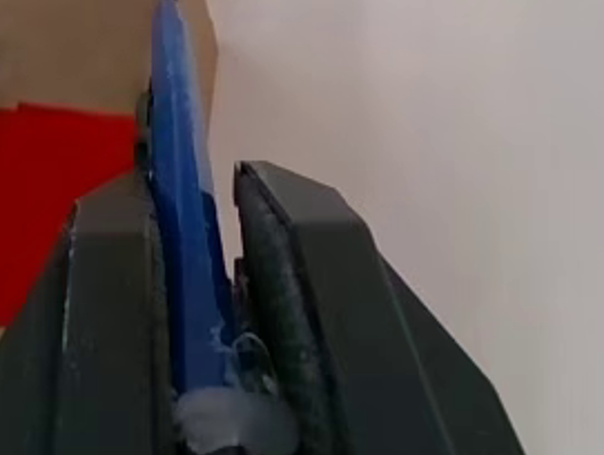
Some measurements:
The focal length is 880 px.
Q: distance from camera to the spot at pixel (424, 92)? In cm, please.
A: Estimated at 24.4 centimetres.
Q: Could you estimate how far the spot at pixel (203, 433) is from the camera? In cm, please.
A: Maybe 6.5 centimetres.
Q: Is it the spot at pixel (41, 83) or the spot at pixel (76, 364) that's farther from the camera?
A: The spot at pixel (41, 83) is the more distant one.
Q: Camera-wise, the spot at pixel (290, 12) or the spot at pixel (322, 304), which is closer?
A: the spot at pixel (322, 304)
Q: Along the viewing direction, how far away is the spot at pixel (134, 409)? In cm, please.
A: 6.1 centimetres from the camera.
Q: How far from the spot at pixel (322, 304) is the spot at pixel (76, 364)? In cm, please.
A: Roughly 2.0 centimetres in a straight line.
